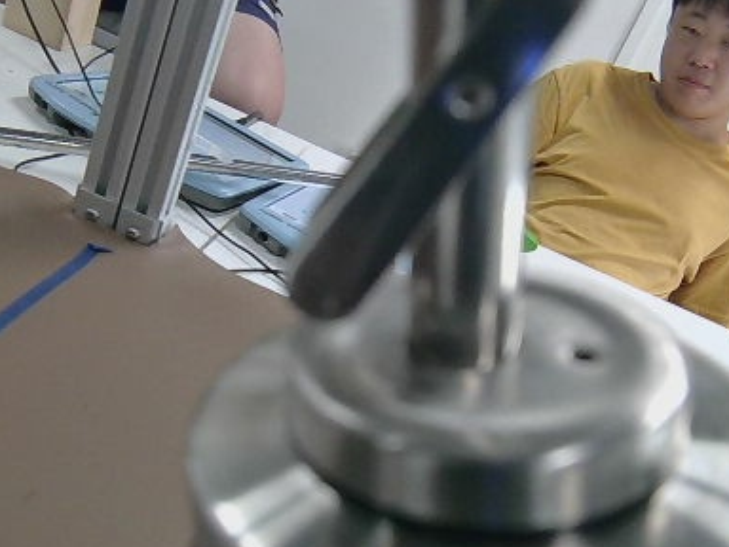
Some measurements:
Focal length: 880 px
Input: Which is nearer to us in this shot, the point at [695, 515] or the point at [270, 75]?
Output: the point at [695, 515]
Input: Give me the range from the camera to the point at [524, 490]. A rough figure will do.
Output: roughly 0.12 m
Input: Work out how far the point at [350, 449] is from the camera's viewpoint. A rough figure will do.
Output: roughly 0.12 m
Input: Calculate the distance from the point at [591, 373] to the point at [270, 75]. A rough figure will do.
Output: roughly 1.42 m
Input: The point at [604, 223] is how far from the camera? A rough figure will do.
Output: roughly 1.49 m
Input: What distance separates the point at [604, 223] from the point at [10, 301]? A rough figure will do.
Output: roughly 1.14 m
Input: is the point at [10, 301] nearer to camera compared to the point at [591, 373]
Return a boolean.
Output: false
